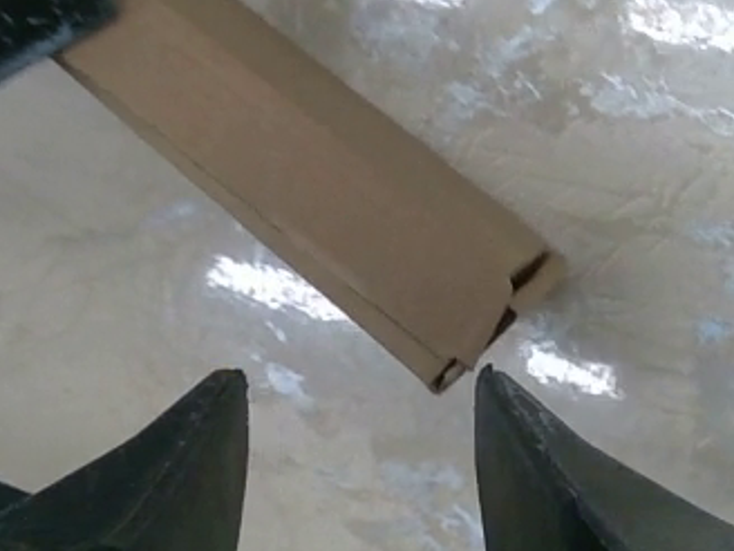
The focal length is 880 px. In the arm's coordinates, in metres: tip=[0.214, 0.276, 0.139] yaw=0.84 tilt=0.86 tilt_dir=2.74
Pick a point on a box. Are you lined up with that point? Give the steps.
Box: at (426, 263)
Going straight down, the gripper lands at: (420, 356)
Error right in the image ≈ -0.001 m
Error up in the image ≈ 0.019 m
Image right, in the arm's axes = (cos(yaw), sin(yaw)) = (cos(0.84), sin(0.84)) = (0.667, 0.745)
Image up, in the arm's axes = (-sin(yaw), cos(yaw)) = (-0.745, 0.667)
Move = error right × image right + error up × image up = -0.001 × (0.667, 0.745) + 0.019 × (-0.745, 0.667) = (-0.015, 0.012) m
Goal = tip + move = (0.214, 0.276) + (-0.015, 0.012) = (0.199, 0.288) m
Distance to move = √((-0.015)² + 0.012²) = 0.019 m
Lined up (within 0.02 m)? 0.019 < 0.02, so yes
